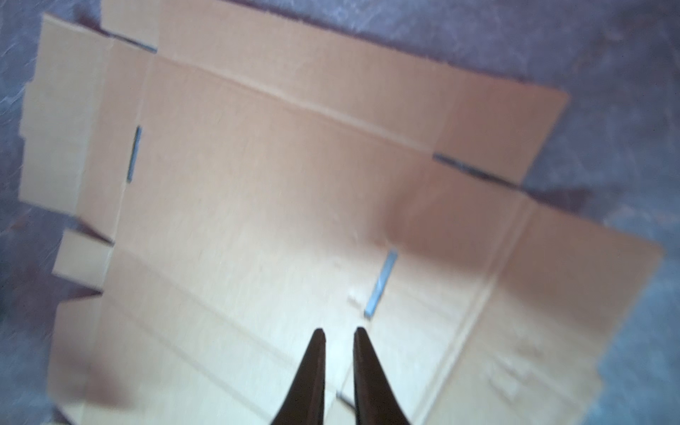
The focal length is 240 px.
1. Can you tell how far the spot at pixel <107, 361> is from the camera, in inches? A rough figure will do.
8 inches
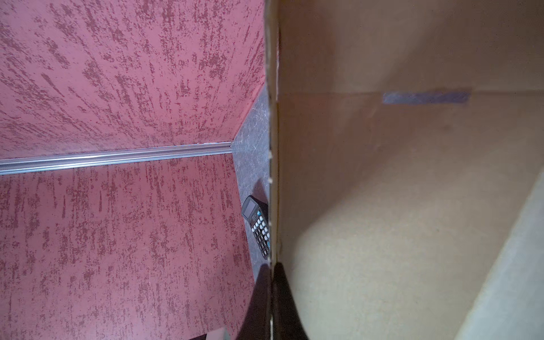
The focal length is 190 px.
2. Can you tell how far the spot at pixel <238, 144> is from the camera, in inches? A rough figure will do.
26 inches
